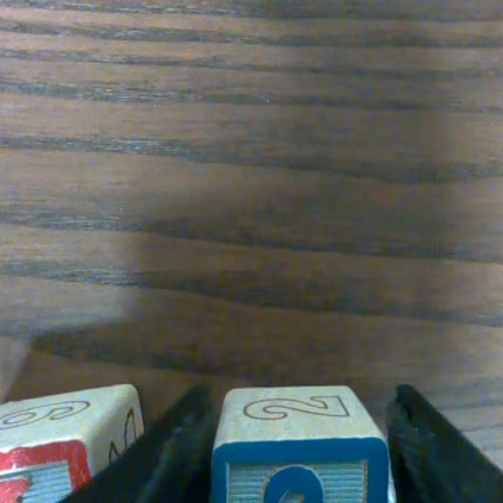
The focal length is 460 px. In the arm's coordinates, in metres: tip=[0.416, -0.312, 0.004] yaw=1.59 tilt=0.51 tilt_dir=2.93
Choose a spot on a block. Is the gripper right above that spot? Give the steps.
Block: pixel (299, 440)
Where the gripper would land: (293, 412)
Gap right in the picture ≈ -0.002 m
Gap up in the picture ≈ 0.002 m
Picture right, in the arm's axes = (cos(yaw), sin(yaw)) = (cos(1.59), sin(1.59)) = (-0.019, 1.000)
Picture up, in the arm's axes = (-sin(yaw), cos(yaw)) = (-1.000, -0.019)
Move = gap right · picture right + gap up · picture up = -0.002 · (-0.019, 1.000) + 0.002 · (-1.000, -0.019) = (-0.002, -0.002) m
Goal = tip + move = (0.416, -0.312) + (-0.002, -0.002) = (0.414, -0.314) m
Length of the move = √((-0.002)² + (-0.002)²) = 0.003 m
Lined up (within 0.02 m)? 0.003 < 0.02, so yes
